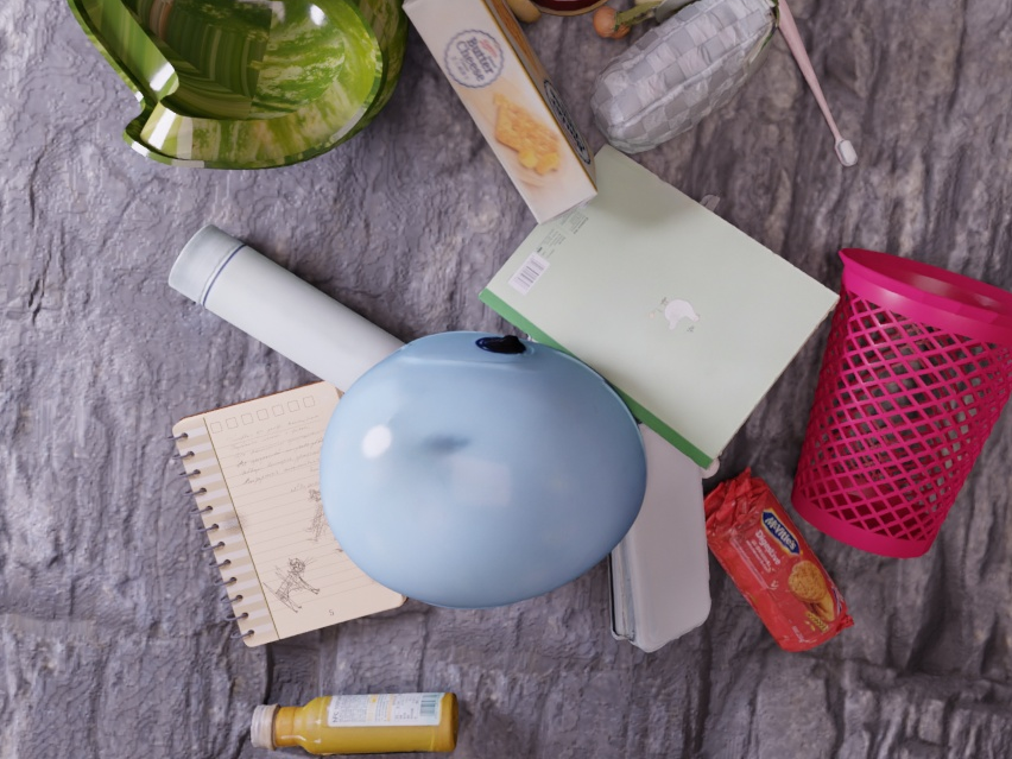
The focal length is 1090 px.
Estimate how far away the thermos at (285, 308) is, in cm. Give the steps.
Opposite edges: (182, 248), (374, 365)
Physical span parallel to the image plane ≈ 19.8 cm
Apparent span = √((374 - 182)² + (365 - 248)²) = 225 px
Distance = focal length × physical span / apparent span = 1090 × 19.8 / 225 = 95.9 cm
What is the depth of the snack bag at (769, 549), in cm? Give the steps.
Opposite edges: (718, 484), (827, 641)
Physical span parallel to the image plane ≈ 17.5 cm
Apparent span = √((827 - 718)² + (641 - 484)²) = 191 px
Distance = focal length × physical span / apparent span = 1090 × 17.5 / 191 = 99.9 cm
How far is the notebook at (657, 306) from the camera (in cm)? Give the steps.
Opposite edges: (538, 224), (764, 395)
Physical span parallel to the image plane ≈ 23.8 cm
Apparent span = √((764 - 538)² + (395 - 224)²) = 283 px
Distance = focal length × physical span / apparent span = 1090 × 23.8 / 283 = 91.7 cm
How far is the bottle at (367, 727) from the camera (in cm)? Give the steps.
Opposite edges: (250, 726), (458, 722)
Physical span parallel to the image plane ≈ 19.4 cm
Apparent span = √((458 - 250)² + (726 - 722)²) = 208 px
Distance = focal length × physical span / apparent span = 1090 × 19.4 / 208 = 101.7 cm
